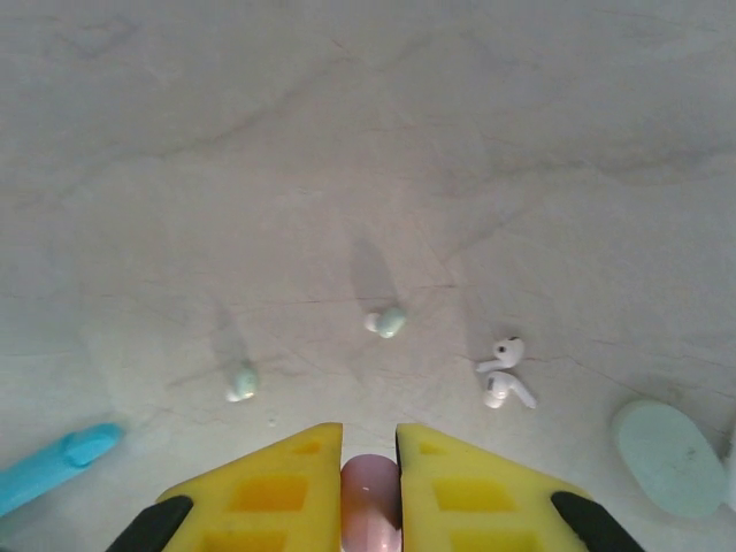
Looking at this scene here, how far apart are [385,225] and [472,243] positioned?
0.060m

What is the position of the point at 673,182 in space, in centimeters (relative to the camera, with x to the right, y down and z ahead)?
(18.6, -5.7, 26.8)

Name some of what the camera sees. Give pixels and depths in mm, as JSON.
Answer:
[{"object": "held purple earbud", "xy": [370, 496], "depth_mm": 85}]

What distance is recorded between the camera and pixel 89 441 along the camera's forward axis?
340 millimetres

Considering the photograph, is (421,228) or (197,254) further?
(197,254)

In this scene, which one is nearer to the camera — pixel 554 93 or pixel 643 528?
pixel 643 528

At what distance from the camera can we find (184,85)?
0.373 meters

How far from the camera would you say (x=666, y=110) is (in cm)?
27.2

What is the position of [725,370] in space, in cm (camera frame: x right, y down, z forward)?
(20.5, 5.3, 25.3)

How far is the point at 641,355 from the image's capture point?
26.5 centimetres

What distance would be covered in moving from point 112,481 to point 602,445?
0.361 meters

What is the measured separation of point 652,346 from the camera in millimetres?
263

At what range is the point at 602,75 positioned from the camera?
28.4 centimetres

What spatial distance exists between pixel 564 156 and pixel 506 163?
0.035 m

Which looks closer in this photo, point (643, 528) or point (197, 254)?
point (643, 528)

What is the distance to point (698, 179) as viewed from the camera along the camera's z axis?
26.4 centimetres

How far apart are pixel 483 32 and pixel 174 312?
30.7cm

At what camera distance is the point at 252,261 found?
341mm
